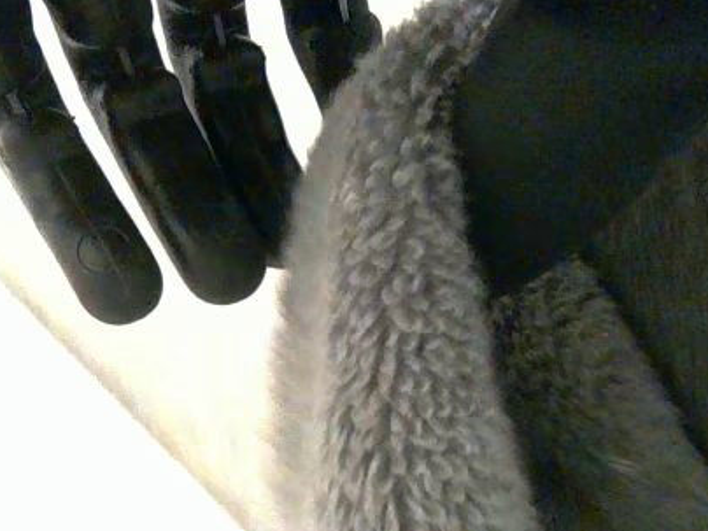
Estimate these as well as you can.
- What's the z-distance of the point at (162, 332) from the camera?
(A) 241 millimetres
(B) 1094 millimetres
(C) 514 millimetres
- (C) 514 millimetres
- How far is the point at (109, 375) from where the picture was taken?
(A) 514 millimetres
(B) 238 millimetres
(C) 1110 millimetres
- (A) 514 millimetres
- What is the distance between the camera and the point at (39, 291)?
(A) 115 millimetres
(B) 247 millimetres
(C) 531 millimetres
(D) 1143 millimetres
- (C) 531 millimetres
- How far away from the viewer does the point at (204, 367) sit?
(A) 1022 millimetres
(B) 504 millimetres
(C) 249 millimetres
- (B) 504 millimetres
